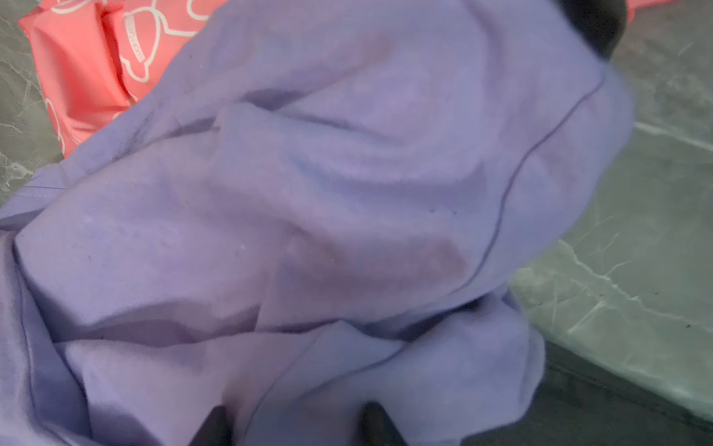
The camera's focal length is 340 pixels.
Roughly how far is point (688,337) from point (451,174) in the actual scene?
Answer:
9.5 in
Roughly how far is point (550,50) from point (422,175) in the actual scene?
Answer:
1.6 in
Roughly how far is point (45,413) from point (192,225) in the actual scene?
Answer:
3.8 in
